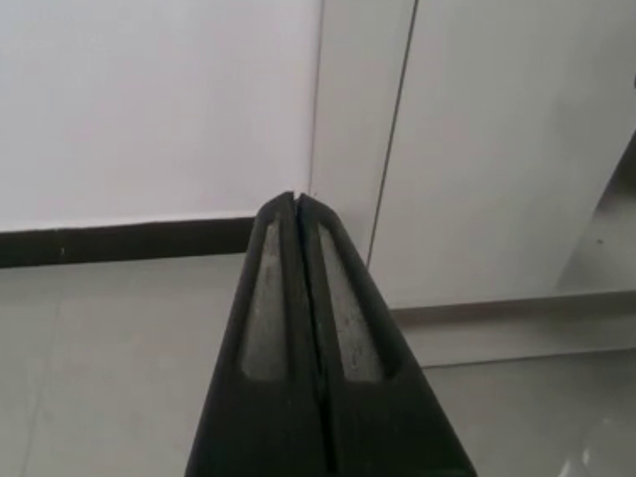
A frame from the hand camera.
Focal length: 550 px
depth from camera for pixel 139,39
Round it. Around 59 centimetres.
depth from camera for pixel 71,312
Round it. Around 69 centimetres.
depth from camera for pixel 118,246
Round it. Around 73 centimetres.
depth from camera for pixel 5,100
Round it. Around 59 centimetres.
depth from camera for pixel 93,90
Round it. Around 61 centimetres.
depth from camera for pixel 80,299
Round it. Around 71 centimetres.
